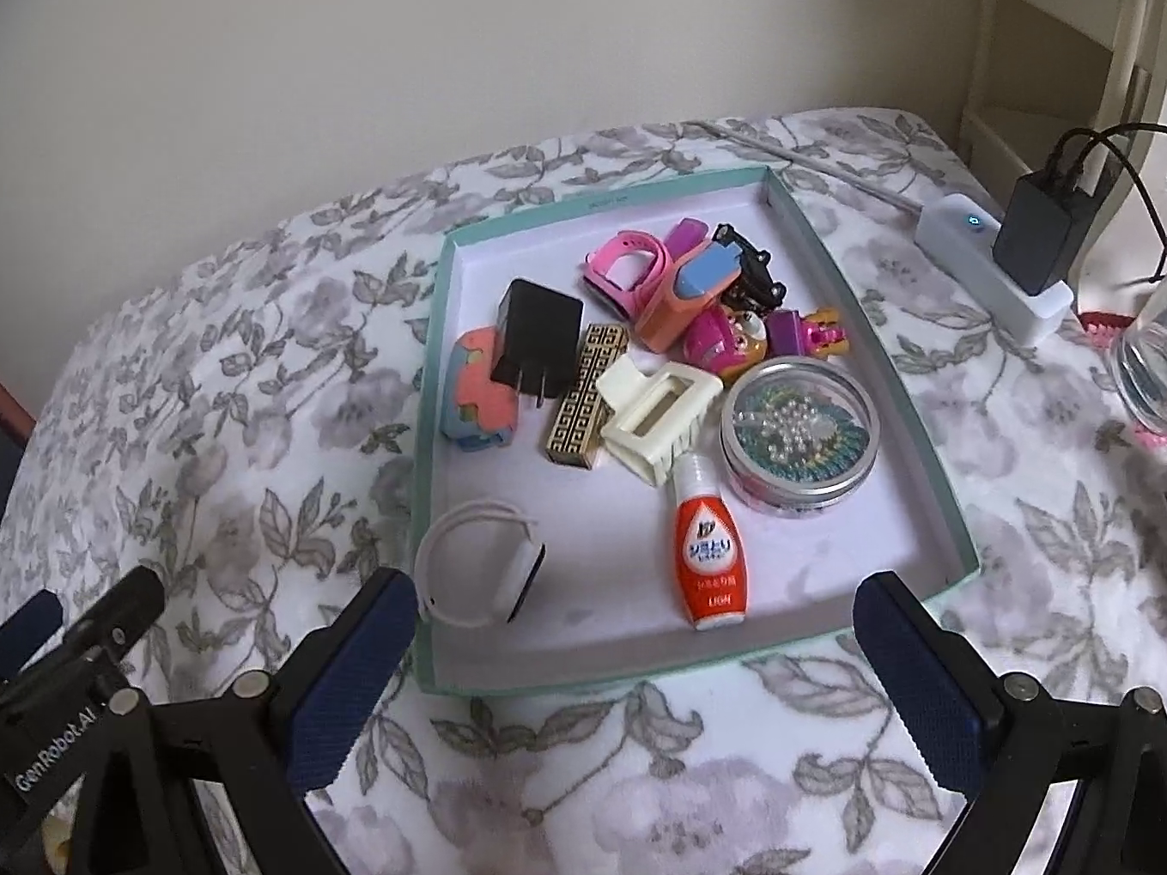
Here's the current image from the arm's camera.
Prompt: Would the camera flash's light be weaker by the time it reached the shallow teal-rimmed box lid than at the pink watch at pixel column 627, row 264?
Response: no

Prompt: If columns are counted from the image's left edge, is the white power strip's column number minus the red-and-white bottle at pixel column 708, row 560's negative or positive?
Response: positive

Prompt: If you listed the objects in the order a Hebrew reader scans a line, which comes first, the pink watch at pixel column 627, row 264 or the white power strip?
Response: the white power strip

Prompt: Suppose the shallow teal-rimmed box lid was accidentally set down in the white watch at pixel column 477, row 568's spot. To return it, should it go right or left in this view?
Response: right

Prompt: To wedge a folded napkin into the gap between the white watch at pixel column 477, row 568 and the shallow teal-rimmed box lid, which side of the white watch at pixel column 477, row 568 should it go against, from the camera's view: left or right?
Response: right

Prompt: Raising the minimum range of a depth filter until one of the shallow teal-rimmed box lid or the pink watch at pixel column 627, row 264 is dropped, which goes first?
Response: the shallow teal-rimmed box lid

